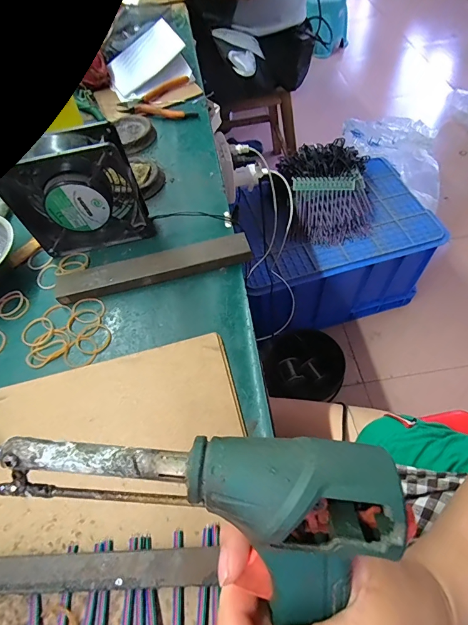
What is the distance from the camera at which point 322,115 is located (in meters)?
1.92

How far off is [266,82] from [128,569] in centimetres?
118.4

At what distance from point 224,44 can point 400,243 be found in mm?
723

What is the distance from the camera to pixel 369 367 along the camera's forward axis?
1.10m

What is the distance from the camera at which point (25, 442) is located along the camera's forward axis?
157 millimetres

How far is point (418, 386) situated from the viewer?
1053mm

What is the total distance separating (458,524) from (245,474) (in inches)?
6.72

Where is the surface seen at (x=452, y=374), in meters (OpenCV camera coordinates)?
(0.653, 0.184, 1.047)

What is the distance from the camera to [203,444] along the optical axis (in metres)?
0.15

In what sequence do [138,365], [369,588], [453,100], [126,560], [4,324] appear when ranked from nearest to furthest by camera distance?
[369,588], [126,560], [138,365], [4,324], [453,100]

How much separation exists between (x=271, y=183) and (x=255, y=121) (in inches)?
43.63

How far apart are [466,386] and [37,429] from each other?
113.0 cm

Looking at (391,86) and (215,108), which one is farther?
(391,86)

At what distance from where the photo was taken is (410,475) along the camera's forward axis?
1.186 feet

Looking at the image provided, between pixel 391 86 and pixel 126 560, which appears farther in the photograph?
pixel 391 86

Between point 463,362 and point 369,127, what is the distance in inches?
31.85

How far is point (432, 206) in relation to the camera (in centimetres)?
110.0

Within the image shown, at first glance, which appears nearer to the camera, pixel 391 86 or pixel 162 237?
pixel 162 237

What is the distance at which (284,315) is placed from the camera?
37.42 inches

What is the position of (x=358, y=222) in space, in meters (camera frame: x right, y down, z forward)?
(0.349, -0.251, 0.978)

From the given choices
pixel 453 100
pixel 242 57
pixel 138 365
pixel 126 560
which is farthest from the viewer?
pixel 453 100

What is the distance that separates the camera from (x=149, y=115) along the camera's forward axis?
53.8cm

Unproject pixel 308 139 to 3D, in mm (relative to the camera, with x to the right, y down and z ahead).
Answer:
(402, -929, 1878)
